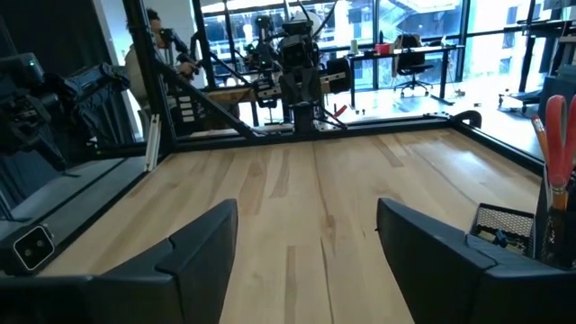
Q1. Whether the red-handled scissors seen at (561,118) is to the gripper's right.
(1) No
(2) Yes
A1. (2)

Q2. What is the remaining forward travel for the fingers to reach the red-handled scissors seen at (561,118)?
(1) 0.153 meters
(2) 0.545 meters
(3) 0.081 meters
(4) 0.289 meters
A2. (1)

